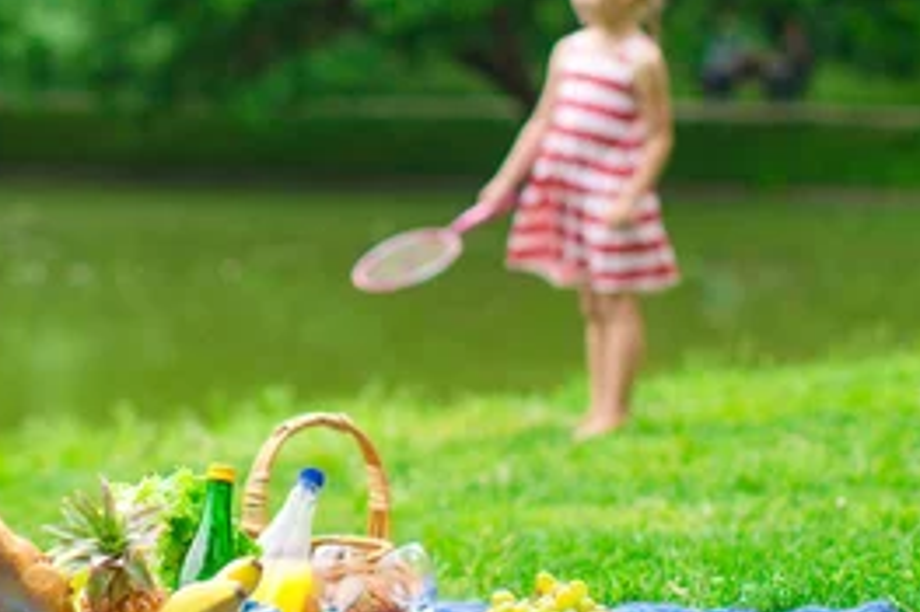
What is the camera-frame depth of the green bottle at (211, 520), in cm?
475.4
